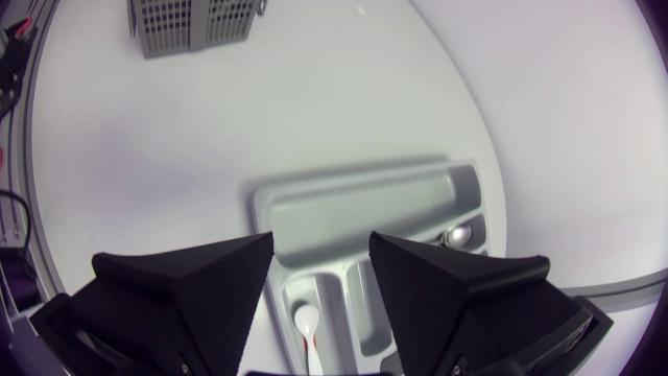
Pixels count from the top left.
**Question:** Next: point <443, 56> or point <235, 90>, which is closer to the camera?
(A) point <443, 56> (B) point <235, 90>
**Answer:** (B) point <235, 90>

**Question:** Point <189, 158> is how far from the camera?
(A) 1509 millimeters (B) 416 millimeters (C) 792 millimeters (D) 218 millimeters
**Answer:** (D) 218 millimeters

**Question:** Can you tell how far point <402, 77> is from the camera?
(A) 732 millimeters (B) 397 millimeters
**Answer:** (B) 397 millimeters

**Question:** How far from point <235, 90> is point <184, 90>?
(A) 63 millimeters (B) 31 millimeters
**Answer:** (A) 63 millimeters

**Question:** What's the camera depth reading for point <184, 90>?
(A) 228 millimeters (B) 127 millimeters
**Answer:** (A) 228 millimeters

